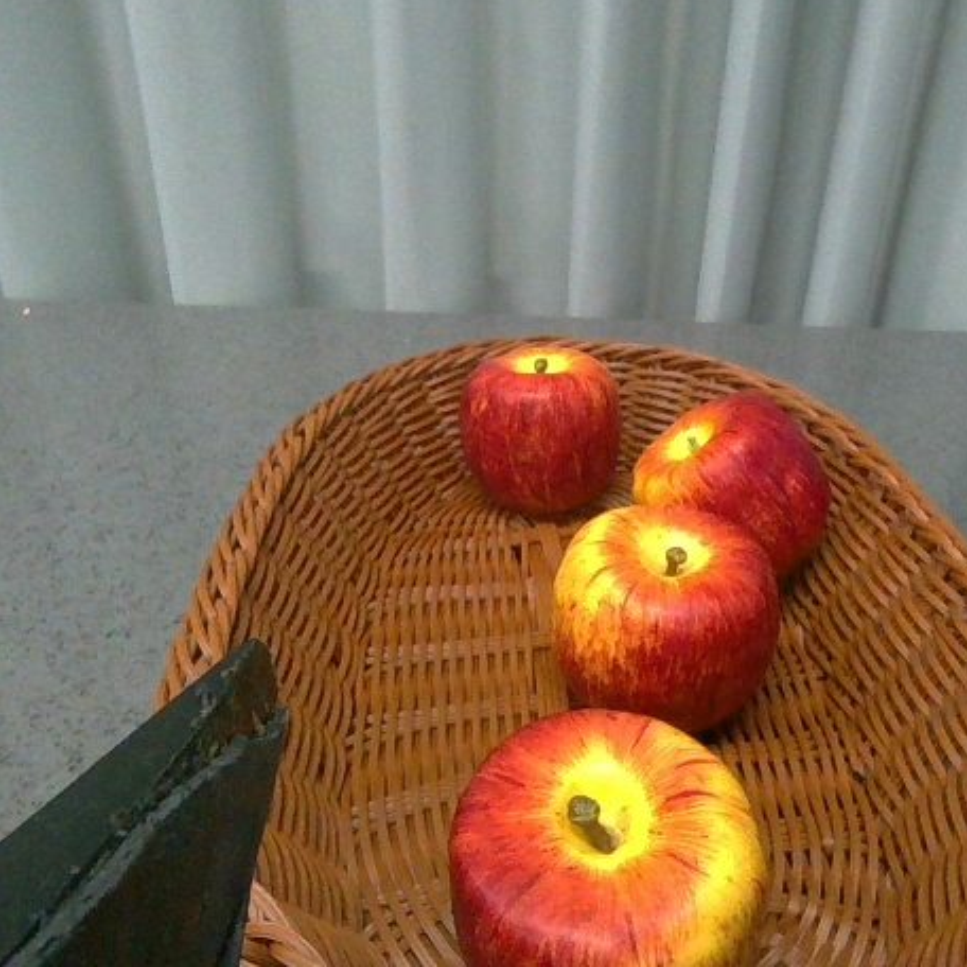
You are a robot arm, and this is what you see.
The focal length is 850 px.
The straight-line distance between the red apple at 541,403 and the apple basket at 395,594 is 95 millimetres.
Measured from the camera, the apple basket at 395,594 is 334 millimetres away.
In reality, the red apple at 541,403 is 66 millimetres wide.
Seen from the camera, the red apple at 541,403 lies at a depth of 340 millimetres.
